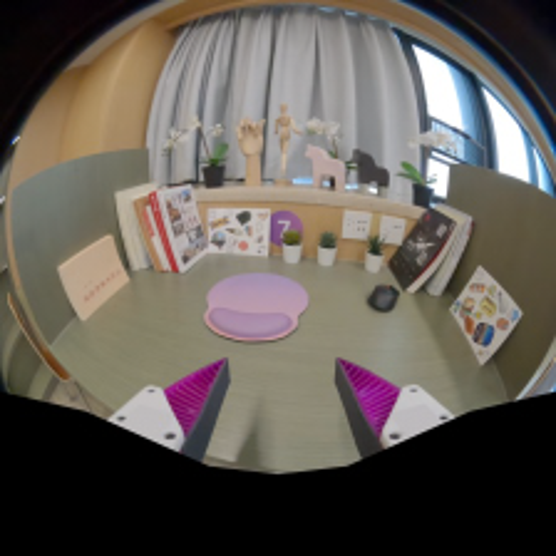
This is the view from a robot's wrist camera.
**Depth-wise, which is further back, the small dark mouse near [383, 296] or point [321, 403]?**
The small dark mouse near [383, 296] is deeper.

**Locate a grey-green table with one point.**
[286, 373]

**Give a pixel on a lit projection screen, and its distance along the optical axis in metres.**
The camera can't see the lit projection screen from here.

